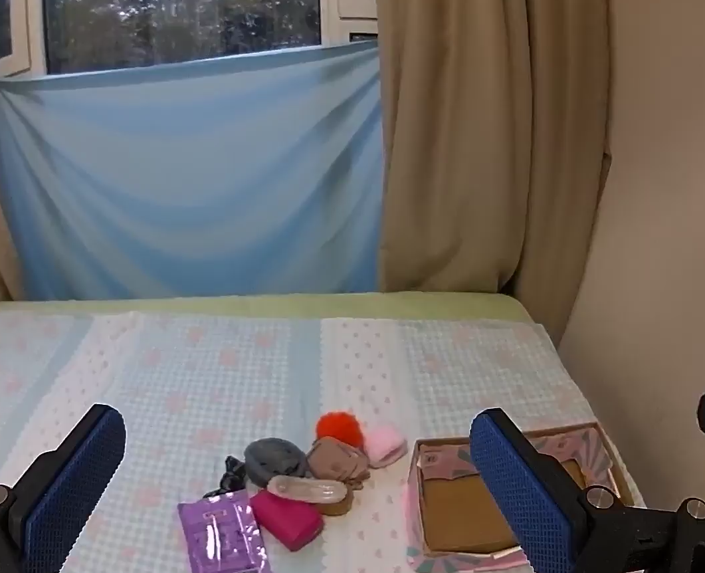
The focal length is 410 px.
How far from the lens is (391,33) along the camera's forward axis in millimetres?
733

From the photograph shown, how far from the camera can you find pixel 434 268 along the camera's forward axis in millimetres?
1012

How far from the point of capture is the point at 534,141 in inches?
32.79

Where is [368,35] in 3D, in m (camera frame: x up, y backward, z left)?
(0.622, -0.884, -0.060)

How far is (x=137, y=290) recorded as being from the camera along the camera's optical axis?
1114 mm

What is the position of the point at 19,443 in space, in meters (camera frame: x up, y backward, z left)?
(-0.299, -0.540, 0.618)

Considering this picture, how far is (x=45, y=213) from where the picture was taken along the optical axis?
36.83 inches

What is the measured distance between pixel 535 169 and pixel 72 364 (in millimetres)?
1147

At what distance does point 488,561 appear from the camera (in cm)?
40.9

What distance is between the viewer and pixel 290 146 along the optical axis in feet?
3.328

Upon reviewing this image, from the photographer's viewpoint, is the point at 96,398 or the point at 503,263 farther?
the point at 503,263

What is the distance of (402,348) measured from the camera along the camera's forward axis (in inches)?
34.09

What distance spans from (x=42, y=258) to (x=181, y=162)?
557 mm

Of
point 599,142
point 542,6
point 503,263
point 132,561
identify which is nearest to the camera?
point 132,561

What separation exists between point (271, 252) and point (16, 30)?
1015 millimetres

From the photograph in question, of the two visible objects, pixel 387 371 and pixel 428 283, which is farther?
pixel 428 283

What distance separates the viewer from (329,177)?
107.4cm

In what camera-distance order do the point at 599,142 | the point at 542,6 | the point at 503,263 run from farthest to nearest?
the point at 503,263
the point at 599,142
the point at 542,6

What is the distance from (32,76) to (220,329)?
0.878 m

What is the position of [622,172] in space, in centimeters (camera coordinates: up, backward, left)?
(26.1, -76.6, -62.8)

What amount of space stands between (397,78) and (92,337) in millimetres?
914

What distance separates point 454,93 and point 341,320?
566 mm

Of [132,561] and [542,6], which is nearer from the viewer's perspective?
[132,561]
